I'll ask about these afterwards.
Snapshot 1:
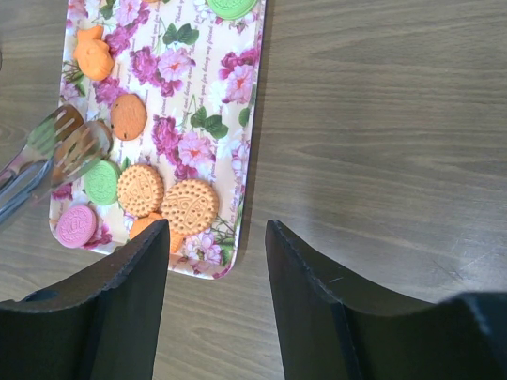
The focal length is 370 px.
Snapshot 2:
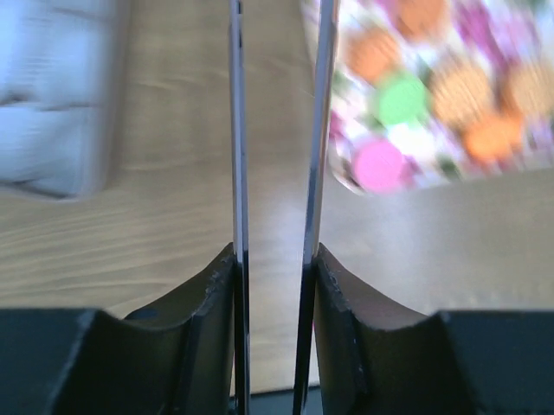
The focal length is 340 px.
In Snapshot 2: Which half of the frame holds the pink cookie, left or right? right
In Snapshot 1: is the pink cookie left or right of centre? left
